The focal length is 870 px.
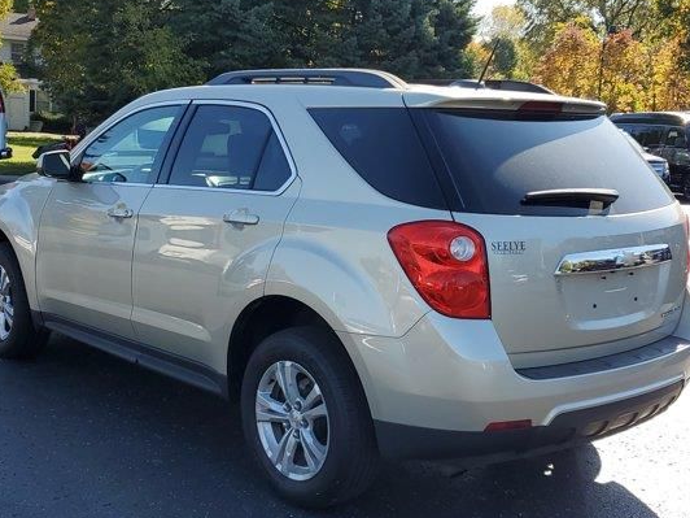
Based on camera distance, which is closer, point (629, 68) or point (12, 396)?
point (12, 396)

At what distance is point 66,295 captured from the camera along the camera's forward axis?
497 cm

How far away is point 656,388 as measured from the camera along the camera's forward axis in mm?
3604

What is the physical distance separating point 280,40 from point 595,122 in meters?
17.7

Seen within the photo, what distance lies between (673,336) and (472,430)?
125 cm

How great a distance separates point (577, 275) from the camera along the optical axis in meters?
3.37

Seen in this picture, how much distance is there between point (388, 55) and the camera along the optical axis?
2137 centimetres

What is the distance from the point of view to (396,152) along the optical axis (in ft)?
11.4

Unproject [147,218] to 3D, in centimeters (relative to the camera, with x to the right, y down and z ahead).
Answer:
(-99, -20, 434)

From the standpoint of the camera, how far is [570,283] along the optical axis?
3.36 meters

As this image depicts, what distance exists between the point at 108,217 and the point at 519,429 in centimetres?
251

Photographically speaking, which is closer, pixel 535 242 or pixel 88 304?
pixel 535 242

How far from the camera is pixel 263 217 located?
3756 mm

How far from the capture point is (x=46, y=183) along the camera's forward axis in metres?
5.26

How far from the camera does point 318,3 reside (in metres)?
21.5

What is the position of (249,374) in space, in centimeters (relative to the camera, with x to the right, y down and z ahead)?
(-42, 51, 383)

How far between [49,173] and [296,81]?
1600 millimetres

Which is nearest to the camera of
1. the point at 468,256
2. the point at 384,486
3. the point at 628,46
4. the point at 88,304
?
the point at 468,256

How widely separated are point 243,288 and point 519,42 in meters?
57.3

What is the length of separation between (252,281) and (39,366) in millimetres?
2456

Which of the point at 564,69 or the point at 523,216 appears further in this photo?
the point at 564,69

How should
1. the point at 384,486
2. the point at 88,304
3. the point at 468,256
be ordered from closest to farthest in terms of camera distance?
the point at 468,256 → the point at 384,486 → the point at 88,304

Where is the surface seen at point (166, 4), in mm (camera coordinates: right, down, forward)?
(-4402, -6273, 21457)
